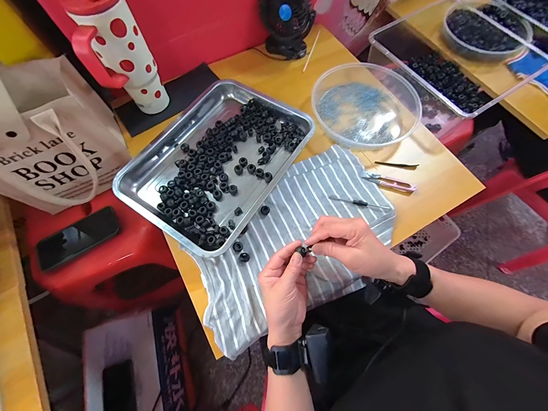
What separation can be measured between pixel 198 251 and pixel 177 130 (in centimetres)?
28.8

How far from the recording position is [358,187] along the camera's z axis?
0.471m

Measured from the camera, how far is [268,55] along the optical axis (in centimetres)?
60.5

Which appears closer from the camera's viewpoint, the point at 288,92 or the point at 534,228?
the point at 288,92

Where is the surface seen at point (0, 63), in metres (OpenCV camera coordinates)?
(-0.447, -0.231, 0.385)

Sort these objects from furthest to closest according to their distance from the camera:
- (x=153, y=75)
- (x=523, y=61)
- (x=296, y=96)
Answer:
(x=523, y=61)
(x=296, y=96)
(x=153, y=75)

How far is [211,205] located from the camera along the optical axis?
0.438m

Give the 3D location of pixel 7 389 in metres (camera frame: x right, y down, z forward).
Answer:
(-0.431, 0.298, 0.381)

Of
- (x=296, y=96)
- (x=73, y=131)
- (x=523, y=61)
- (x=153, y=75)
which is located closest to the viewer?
(x=73, y=131)

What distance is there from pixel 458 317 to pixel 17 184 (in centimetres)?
71.3

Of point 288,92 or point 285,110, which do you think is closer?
point 285,110

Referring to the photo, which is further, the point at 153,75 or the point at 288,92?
the point at 288,92

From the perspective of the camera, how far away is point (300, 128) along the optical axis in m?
0.506

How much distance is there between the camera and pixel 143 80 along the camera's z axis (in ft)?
1.490

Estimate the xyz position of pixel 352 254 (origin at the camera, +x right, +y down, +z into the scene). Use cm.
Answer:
(10.6, 6.7, 31.9)

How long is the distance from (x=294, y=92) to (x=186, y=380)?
3.021 ft

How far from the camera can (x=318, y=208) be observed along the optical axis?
45.3cm

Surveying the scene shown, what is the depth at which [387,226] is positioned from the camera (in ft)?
1.433

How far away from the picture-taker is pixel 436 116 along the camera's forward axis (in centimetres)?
63.8

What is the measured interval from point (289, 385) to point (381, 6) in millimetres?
1020

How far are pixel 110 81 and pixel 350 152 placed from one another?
1.511ft

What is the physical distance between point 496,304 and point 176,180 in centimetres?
53.4

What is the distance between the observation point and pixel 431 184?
481 mm
